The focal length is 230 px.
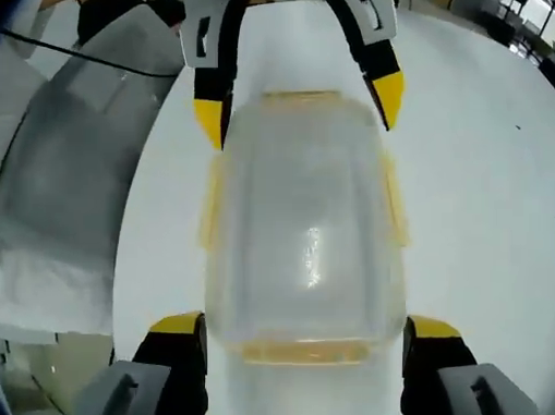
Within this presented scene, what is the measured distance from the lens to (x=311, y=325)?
15.9 cm

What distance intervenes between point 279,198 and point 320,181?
0.132 feet

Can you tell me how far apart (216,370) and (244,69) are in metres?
0.383

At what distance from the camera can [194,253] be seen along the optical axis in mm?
202

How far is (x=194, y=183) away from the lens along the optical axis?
232 millimetres

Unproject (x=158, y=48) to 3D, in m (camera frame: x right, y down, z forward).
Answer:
(-0.224, -0.289, 0.304)

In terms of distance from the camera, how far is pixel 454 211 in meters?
0.179

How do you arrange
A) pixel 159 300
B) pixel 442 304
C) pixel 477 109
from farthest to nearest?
pixel 477 109 → pixel 159 300 → pixel 442 304

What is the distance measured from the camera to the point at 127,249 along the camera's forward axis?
0.705 ft

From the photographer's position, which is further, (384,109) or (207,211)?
(207,211)

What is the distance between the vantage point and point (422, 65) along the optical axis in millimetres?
278

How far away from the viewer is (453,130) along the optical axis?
0.218 metres

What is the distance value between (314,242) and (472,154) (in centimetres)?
22.7

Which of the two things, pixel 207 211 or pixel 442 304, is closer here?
pixel 442 304

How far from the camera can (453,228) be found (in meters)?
0.174

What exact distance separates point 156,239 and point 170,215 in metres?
0.029

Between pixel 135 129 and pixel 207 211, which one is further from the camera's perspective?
pixel 135 129

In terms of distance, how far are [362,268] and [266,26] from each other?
49.1 cm

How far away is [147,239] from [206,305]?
0.098 metres

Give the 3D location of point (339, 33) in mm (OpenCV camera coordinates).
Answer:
(107, -336, 336)

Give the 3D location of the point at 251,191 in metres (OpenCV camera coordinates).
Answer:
(-0.024, -0.015, 0.210)

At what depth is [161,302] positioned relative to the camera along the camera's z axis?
187mm

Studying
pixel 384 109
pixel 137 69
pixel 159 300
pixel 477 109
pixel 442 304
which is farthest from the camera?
pixel 137 69
